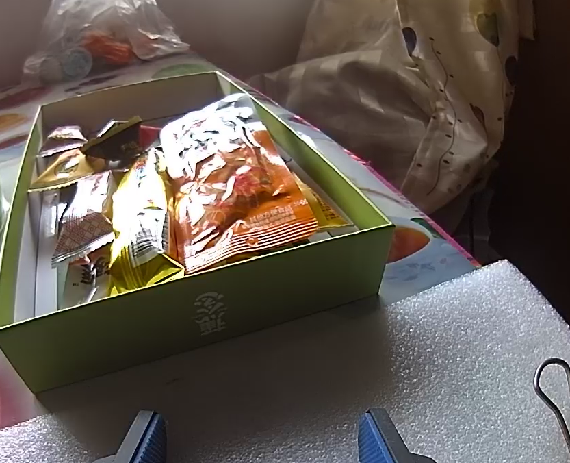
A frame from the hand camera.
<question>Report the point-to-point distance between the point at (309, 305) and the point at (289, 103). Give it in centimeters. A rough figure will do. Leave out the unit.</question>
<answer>56</answer>
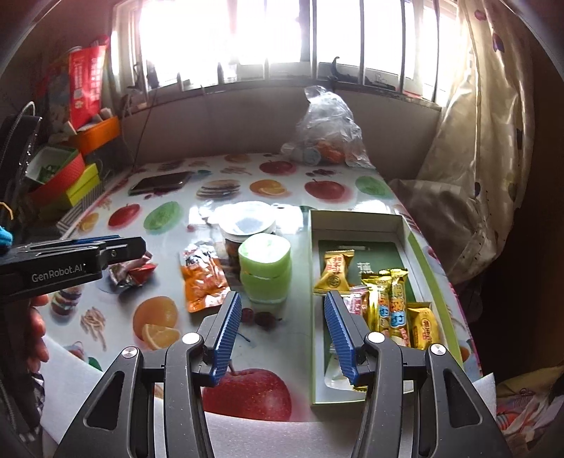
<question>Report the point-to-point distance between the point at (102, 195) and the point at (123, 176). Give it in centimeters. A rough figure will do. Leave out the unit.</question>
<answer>12</answer>
